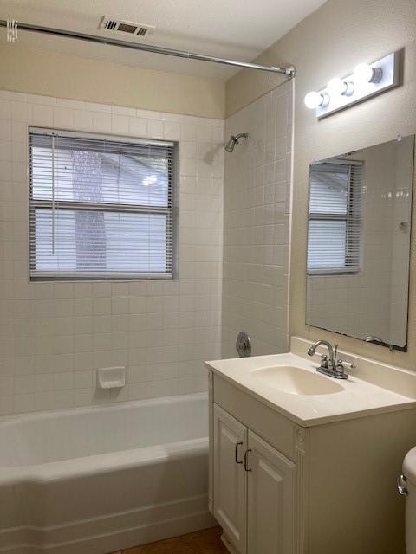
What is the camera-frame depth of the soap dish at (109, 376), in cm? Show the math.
Edge pixels: (96, 377), (125, 377)
Physical size across the view: about 17.5 cm
Apparent size = 125 - 96 = 29 px
Focal length: about 450 px
Distance = focal length * physical size / apparent size = 450 * 17.5 / 29 = 271.6 cm
